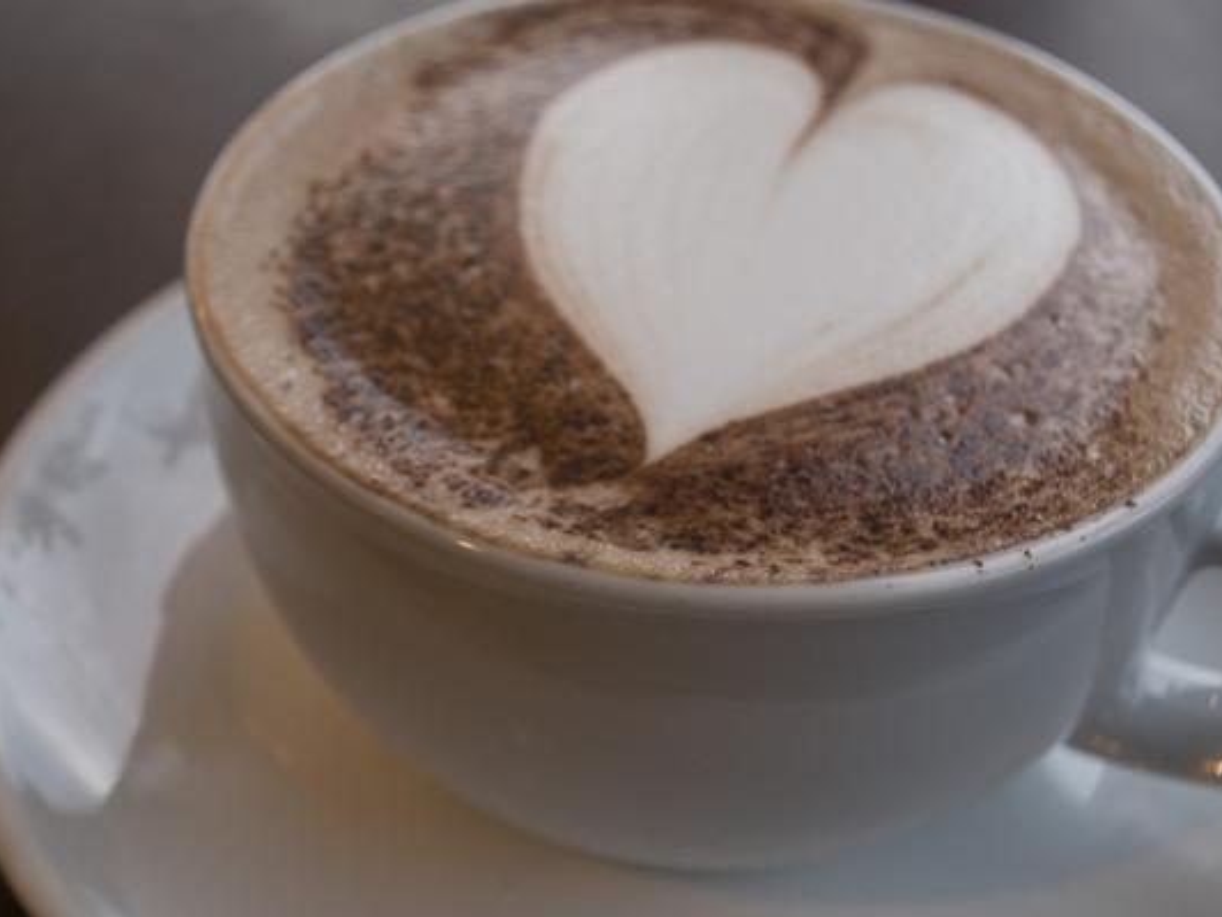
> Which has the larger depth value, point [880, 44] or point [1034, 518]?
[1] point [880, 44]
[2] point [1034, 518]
[1] point [880, 44]
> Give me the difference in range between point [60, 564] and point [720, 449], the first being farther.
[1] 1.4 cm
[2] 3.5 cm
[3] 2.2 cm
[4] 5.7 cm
[2] 3.5 cm
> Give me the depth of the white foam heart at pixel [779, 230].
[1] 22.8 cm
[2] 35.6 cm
[1] 22.8 cm
